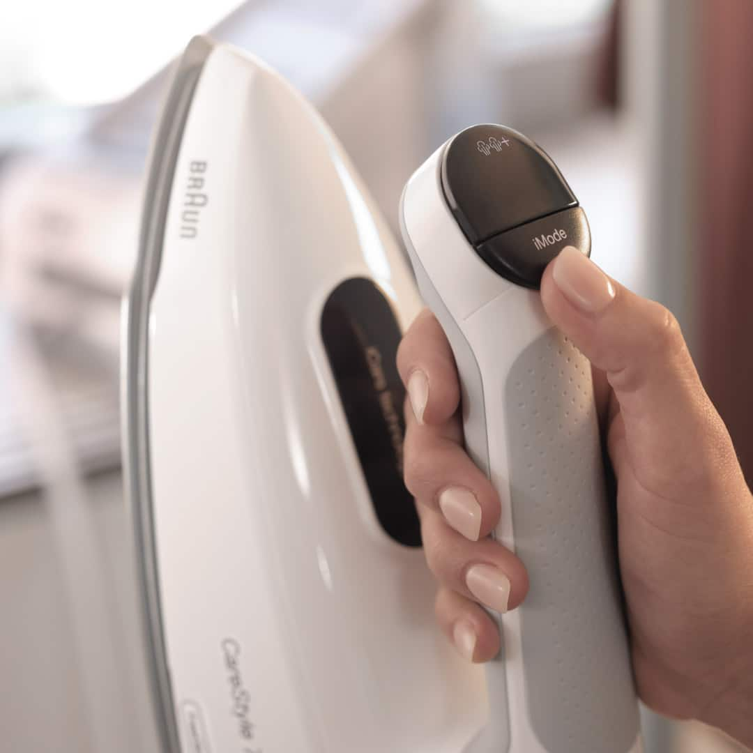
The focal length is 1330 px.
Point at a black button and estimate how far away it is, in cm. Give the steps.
Position in the image: (500, 180)
Edges: (443, 167), (576, 200)
Apparent size = √((576 - 443)² + (200 - 167)²) = 137 px
True size ≈ 2.9 cm
Distance = focal length × true size / apparent size = 1330 × 2.9 / 137 = 28.2 cm
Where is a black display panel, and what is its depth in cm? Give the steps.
Position in the image: (373, 397)
Edges: (348, 279), (404, 544)
Apparent size = √((404 - 348)² + (544 - 279)²) = 271 px
True size ≈ 6.9 cm
Distance = focal length × true size / apparent size = 1330 × 6.9 / 271 = 33.9 cm
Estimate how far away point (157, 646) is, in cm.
35.3
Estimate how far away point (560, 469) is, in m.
0.302
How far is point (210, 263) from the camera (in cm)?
32.9
